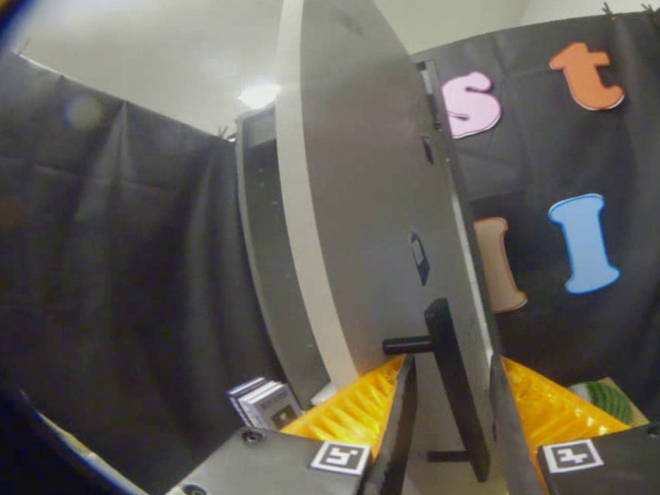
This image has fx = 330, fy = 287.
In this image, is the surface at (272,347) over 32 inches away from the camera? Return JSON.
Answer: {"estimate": true}
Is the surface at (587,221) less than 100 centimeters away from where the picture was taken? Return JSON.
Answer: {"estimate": true}
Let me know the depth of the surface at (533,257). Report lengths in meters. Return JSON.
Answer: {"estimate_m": 0.769}
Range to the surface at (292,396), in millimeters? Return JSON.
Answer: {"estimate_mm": 890}
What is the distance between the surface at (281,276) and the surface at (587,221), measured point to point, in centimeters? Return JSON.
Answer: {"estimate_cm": 75.3}
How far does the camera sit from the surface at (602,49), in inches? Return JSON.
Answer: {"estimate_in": 21.3}
